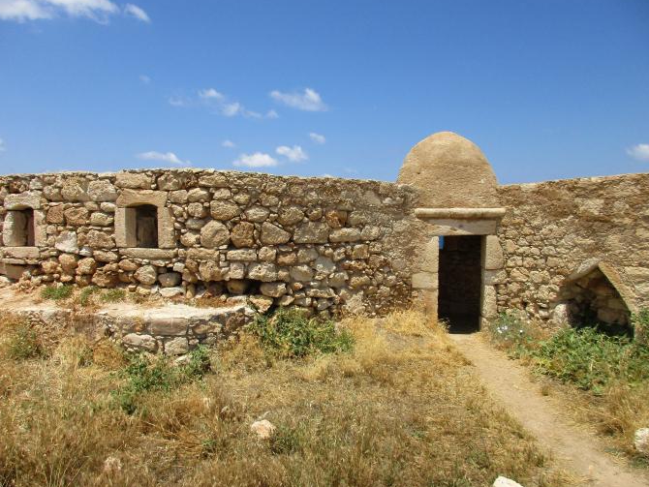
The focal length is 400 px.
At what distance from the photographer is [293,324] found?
570 cm

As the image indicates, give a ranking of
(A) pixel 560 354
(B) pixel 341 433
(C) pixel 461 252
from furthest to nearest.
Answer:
(C) pixel 461 252, (A) pixel 560 354, (B) pixel 341 433

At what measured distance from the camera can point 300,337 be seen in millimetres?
5510

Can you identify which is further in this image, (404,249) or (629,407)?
(404,249)

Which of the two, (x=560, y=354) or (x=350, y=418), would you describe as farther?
(x=560, y=354)

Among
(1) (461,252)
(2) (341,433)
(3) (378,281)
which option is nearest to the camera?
(2) (341,433)

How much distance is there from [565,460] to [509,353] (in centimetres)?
272

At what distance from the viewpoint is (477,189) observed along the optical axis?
7.04m

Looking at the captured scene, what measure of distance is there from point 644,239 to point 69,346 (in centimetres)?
784

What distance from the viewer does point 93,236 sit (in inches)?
229

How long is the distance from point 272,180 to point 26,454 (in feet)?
13.2

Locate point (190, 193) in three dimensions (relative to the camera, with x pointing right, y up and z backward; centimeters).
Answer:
(-183, 69, -550)

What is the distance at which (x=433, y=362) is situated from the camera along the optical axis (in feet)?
17.3

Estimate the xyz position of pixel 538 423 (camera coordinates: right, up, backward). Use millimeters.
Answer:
(2171, -1830, -4116)

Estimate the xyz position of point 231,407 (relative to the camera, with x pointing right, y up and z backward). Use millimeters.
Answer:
(-852, -1508, -3724)

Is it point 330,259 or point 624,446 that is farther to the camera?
point 330,259

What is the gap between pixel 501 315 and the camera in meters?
7.03

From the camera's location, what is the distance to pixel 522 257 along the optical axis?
273 inches

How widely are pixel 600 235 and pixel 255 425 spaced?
5.67 meters

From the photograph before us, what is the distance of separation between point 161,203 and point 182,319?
5.55ft

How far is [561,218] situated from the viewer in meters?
6.42

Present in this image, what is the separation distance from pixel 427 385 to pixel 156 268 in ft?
12.9

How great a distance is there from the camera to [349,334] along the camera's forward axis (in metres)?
5.87
